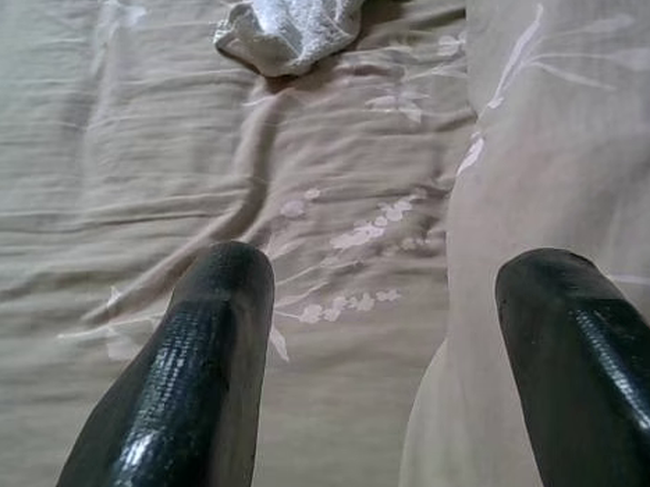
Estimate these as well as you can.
<question>Using depth, how far is point <198, 277> from point <512, 131>? No need to be exact.</question>
<answer>11 inches.</answer>
<question>What's the 3D distance point <505, 68> to point <408, 329>? No need to be exact.</question>
<answer>8 inches.</answer>
<question>Depth to point <505, 68>, please. No need to be exact.</question>
<answer>15 inches.</answer>
